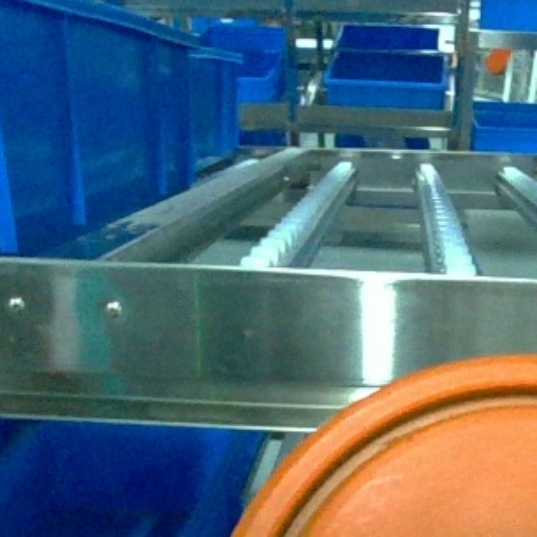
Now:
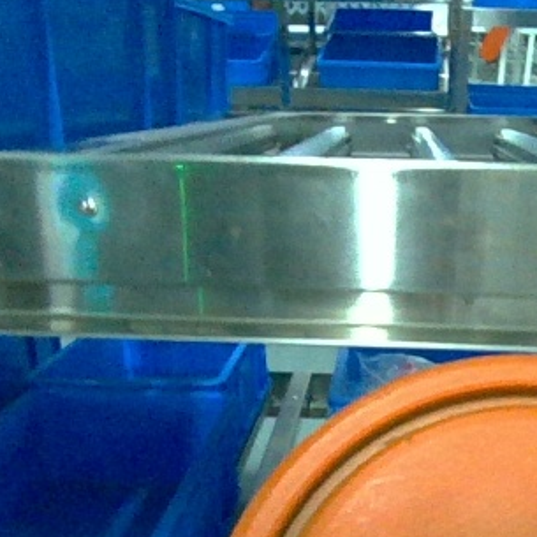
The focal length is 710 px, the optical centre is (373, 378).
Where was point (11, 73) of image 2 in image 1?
[38, 165]
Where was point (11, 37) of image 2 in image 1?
[38, 132]
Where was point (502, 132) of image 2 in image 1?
[505, 170]
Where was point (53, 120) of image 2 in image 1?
[77, 201]
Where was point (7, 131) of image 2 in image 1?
[35, 211]
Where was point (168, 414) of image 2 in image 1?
[175, 445]
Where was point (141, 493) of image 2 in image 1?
[149, 521]
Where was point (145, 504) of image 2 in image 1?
[152, 532]
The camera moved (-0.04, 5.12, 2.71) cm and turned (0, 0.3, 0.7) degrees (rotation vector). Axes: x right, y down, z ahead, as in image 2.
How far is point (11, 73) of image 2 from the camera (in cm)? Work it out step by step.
Same point in image 1: (38, 165)
Lens distortion: small
Without the rotation = (38, 165) rotated by (0, -0.3, -0.7) degrees = (31, 169)
Disparity in y = 169 − 73 = 96 px
Pixels from centre = 169 − 378 = -209 px
Depth = (focal length × move down − pixels from centre × move ahead) ÷ disparity = (710 × 5.12 − (-209) × 2.71) ÷ 96 = (3635.2 − (-566.39)) ÷ 96 = 4201.59 ÷ 96 = 43.8 cm
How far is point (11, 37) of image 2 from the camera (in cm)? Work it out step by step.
Same point in image 1: (38, 132)
Lens distortion: small
Without the rotation = (38, 132) rotated by (0, -0.3, -0.7) degrees = (30, 136)
Disparity in y = 136 − 37 = 99 px
Pixels from centre = 136 − 378 = -242 px
Depth = (focal length × move down − pixels from centre × move ahead) ÷ disparity = (710 × 5.12 − (-242) × 2.71) ÷ 99 = (3635.2 − (-655.82)) ÷ 99 = 4291.02 ÷ 99 = 43.3 cm
